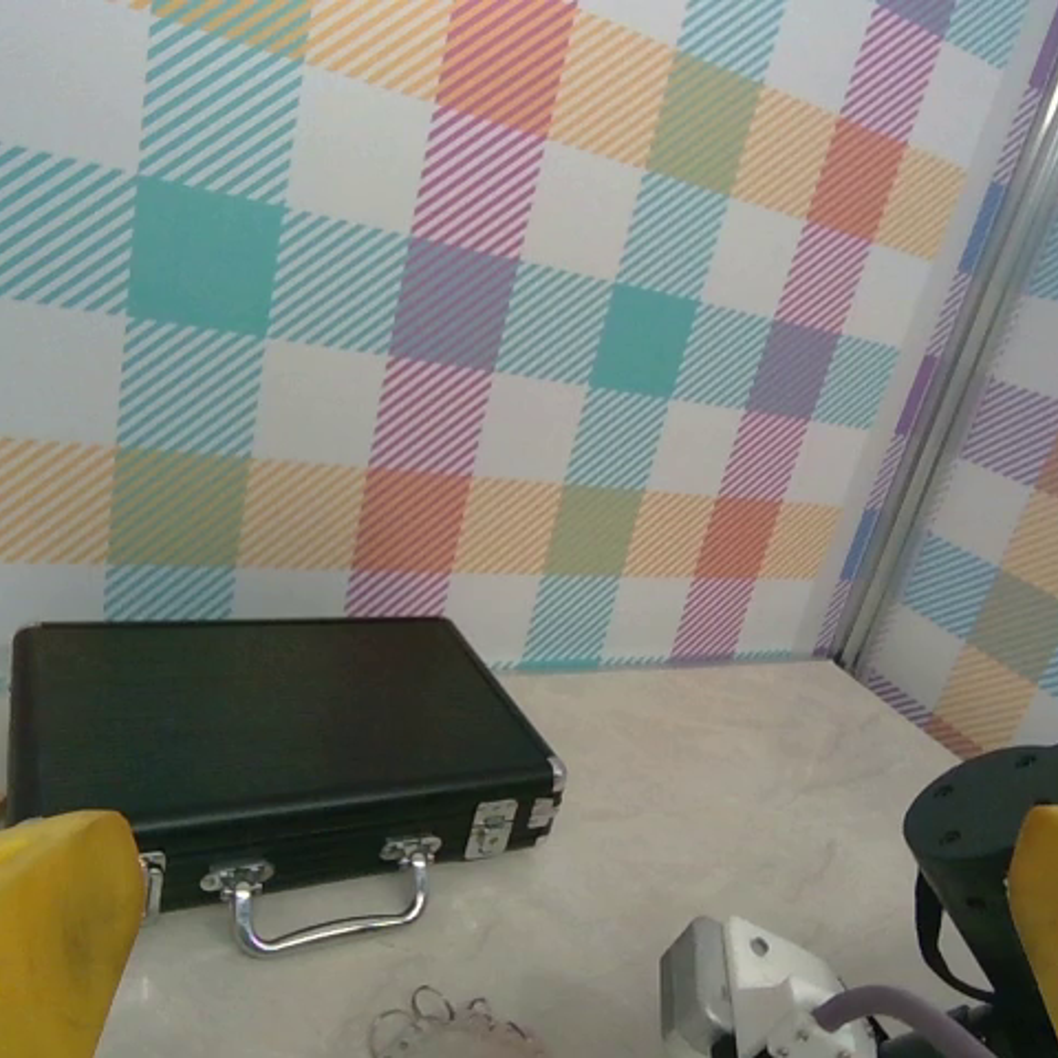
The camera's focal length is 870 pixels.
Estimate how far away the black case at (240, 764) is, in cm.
46.8
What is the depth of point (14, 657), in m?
0.51
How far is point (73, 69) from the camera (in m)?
0.49
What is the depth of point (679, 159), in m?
0.69
